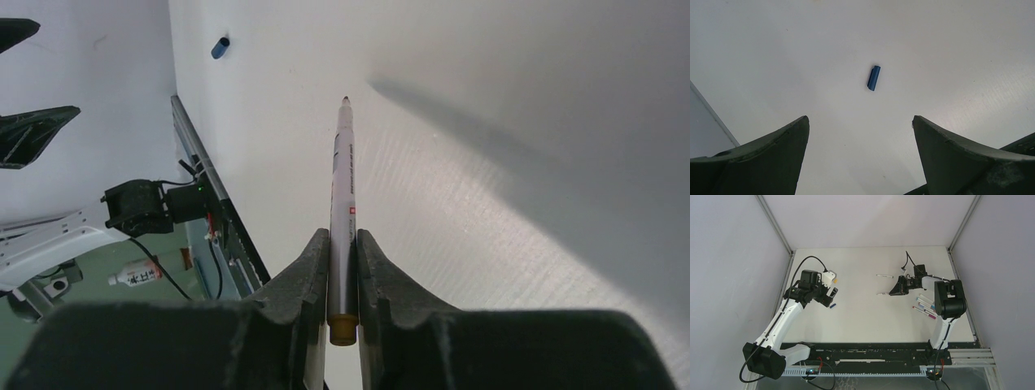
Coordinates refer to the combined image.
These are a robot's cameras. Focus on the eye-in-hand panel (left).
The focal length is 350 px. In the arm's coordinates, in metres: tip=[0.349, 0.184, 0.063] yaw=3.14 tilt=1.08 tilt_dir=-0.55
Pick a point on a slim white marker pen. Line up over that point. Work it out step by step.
Slim white marker pen: pixel (342, 163)
Going straight down, the gripper lands at: (435, 205)
Offset right in the image ≈ -0.016 m
Offset up in the image ≈ 0.026 m
Image right, in the arm's axes = (cos(yaw), sin(yaw)) = (cos(3.14), sin(3.14)) = (-1.000, 0.002)
Image up, in the arm's axes = (-sin(yaw), cos(yaw)) = (-0.002, -1.000)
Move = offset right * image right + offset up * image up = -0.016 * (-1.000, 0.002) + 0.026 * (-0.002, -1.000) = (0.016, -0.026) m
Target = tip + move = (0.349, 0.184) + (0.016, -0.026) = (0.365, 0.158) m
Length of the move = sqrt(0.016^2 + (-0.026)^2) = 0.031 m
Lined up before the move (within 0.02 m)? 0.031 >= 0.02, so no
